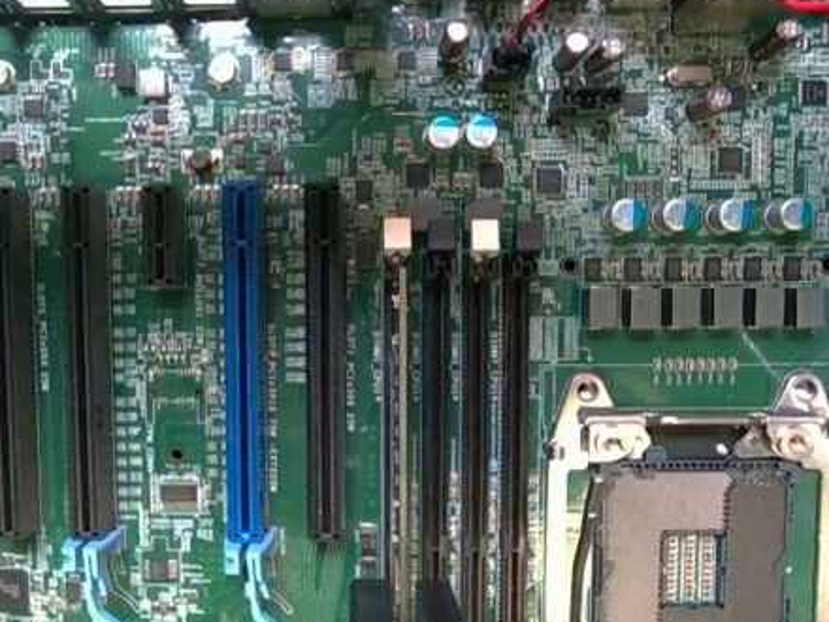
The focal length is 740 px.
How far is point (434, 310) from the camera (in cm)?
19.1
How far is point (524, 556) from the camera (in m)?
0.194
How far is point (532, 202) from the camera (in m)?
0.190
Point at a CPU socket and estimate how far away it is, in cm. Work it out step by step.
Position in the image: (698, 562)
Edge pixels: (595, 566), (785, 570)
Size in the image = sqrt((785 - 595)^2 + (570 - 566)^2) = 190 px
True size: about 5.0 cm
Distance from the camera = focal length * true size / size in the image = 740 * 5.0 / 190 = 19.5 cm
